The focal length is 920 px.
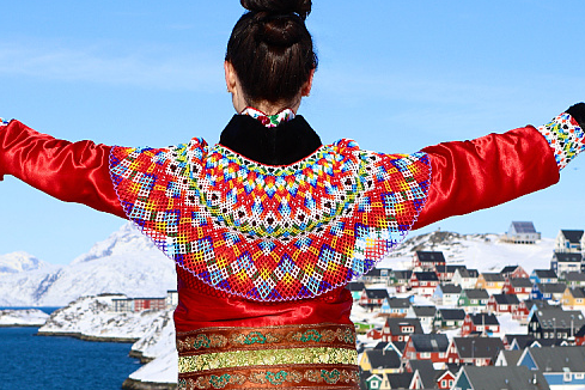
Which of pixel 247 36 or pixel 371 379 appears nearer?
pixel 247 36

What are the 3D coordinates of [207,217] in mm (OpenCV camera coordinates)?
(-283, 74, 3070)

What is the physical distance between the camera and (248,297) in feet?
9.80

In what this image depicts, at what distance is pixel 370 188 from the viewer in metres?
3.16

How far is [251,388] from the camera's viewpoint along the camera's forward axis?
9.87ft

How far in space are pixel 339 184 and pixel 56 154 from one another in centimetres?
94

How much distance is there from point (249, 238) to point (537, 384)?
56985 millimetres

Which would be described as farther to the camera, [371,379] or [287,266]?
[371,379]

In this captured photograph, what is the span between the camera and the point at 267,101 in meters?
3.05

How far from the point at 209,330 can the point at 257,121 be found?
709mm

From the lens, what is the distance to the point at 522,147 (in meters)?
3.18

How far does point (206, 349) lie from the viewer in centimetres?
302

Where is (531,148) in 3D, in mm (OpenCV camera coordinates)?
(814, -156, 3189)

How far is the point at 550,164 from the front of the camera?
3207mm

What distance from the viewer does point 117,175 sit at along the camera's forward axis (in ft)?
9.99

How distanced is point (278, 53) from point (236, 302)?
817mm

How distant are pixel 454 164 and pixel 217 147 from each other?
0.80m

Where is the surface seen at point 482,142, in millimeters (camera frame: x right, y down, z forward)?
(646, -176, 3175)

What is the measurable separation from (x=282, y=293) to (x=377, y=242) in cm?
37

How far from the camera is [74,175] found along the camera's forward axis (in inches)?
119
